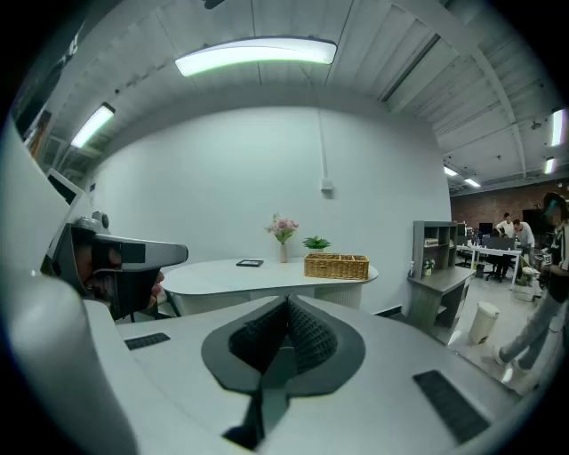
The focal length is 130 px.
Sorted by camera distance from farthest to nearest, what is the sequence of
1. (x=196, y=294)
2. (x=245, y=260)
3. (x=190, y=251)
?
(x=190, y=251) → (x=245, y=260) → (x=196, y=294)

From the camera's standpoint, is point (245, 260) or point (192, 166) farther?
point (192, 166)

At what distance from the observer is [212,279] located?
60.7 centimetres

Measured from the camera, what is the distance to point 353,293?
2.159ft

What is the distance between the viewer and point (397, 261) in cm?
114.6

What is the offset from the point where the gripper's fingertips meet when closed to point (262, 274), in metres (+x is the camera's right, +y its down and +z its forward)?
(-0.126, 0.195, 0.596)

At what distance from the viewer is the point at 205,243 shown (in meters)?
1.065

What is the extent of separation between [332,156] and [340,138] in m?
0.253

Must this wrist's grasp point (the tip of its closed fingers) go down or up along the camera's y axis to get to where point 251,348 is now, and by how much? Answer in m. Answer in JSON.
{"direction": "down", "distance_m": 0.023}

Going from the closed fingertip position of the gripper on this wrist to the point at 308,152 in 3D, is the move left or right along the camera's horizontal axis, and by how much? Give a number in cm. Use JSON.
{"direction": "right", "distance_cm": 19.6}

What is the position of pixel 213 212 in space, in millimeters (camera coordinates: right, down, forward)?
(-633, -138, 1071)

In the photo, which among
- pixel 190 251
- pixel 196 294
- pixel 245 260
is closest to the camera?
pixel 196 294

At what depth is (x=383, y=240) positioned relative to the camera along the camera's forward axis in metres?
1.138

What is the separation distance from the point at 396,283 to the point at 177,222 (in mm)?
2288

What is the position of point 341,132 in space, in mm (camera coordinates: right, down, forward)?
(550, -966, 1126)

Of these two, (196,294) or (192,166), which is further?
(192,166)

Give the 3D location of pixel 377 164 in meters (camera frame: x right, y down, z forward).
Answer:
(0.918, -0.652, 1.140)

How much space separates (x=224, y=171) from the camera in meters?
1.076

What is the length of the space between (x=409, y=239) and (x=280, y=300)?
1695mm

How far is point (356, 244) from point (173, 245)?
1249 millimetres

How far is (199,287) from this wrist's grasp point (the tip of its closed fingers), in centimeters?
58.2

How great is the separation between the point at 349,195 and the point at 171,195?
5.564 ft

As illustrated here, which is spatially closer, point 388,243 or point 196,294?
point 196,294

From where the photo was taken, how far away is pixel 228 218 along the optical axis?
1.076 m

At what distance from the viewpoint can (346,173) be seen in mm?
1124

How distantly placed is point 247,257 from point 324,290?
2.259ft

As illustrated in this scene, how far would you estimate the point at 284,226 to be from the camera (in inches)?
33.73
